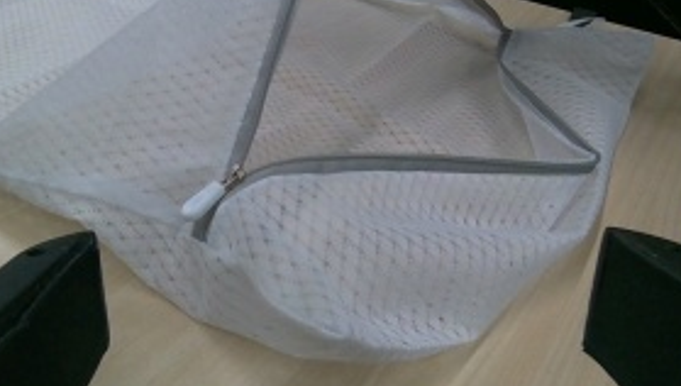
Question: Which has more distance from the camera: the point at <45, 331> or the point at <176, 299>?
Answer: the point at <176, 299>

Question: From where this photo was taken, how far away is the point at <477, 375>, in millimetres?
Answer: 204 mm

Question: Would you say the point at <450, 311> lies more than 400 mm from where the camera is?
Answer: nope

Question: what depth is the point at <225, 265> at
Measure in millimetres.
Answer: 196 mm

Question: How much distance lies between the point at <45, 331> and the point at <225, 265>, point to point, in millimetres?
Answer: 128 mm

